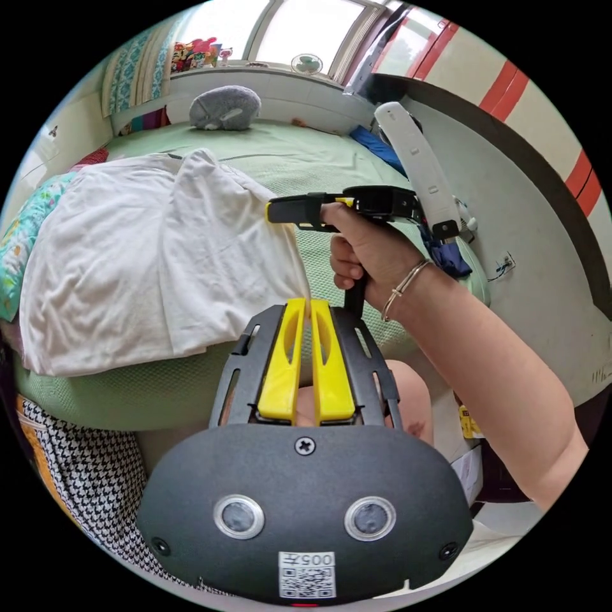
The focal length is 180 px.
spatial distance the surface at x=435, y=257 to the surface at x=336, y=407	71.0 cm
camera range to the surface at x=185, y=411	25.0 cm
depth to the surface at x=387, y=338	38.0 cm
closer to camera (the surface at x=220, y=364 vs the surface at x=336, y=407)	the surface at x=336, y=407
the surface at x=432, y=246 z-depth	56.1 cm
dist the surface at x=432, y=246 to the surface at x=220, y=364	75.8 cm
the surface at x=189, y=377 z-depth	25.5 cm
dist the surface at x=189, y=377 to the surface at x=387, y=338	40.7 cm
